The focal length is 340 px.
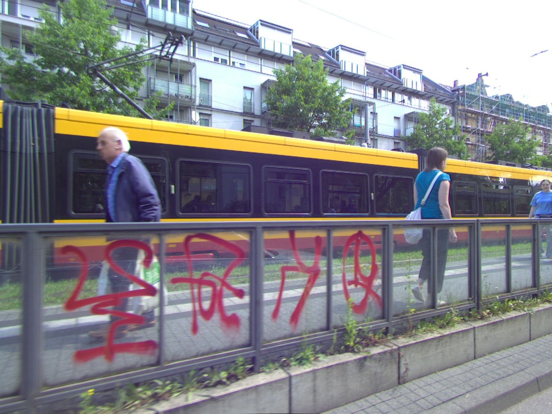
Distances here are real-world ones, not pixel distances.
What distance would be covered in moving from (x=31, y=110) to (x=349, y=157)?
7658mm

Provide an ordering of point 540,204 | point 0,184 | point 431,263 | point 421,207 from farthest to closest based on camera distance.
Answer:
point 540,204
point 0,184
point 421,207
point 431,263

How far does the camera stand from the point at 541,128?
54329 mm

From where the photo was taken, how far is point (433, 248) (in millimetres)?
3583

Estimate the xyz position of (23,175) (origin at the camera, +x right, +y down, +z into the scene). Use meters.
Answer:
(-4.75, -0.56, 6.55)

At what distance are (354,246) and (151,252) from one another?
5.27 feet

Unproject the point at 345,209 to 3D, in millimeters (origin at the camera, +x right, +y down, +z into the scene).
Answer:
(2059, 75, 9992)

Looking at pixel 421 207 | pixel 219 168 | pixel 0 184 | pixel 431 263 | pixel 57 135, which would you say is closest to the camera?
pixel 431 263

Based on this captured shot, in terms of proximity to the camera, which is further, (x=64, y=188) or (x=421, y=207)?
(x=64, y=188)

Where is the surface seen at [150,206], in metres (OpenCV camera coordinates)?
(-1.01, 0.00, 2.78)

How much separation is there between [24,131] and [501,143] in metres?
46.5

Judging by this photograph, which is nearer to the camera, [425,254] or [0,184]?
[425,254]

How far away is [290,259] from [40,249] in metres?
5.51

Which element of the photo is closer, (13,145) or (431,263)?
(431,263)

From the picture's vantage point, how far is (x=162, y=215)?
2.92 metres

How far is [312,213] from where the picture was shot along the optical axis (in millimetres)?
9493

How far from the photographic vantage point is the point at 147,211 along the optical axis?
2.77m

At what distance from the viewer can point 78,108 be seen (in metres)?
6.91

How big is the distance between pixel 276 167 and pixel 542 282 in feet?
20.0

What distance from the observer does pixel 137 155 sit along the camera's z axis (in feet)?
9.47

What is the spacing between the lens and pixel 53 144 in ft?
21.8

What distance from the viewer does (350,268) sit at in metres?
7.79

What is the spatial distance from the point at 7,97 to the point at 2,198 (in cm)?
187
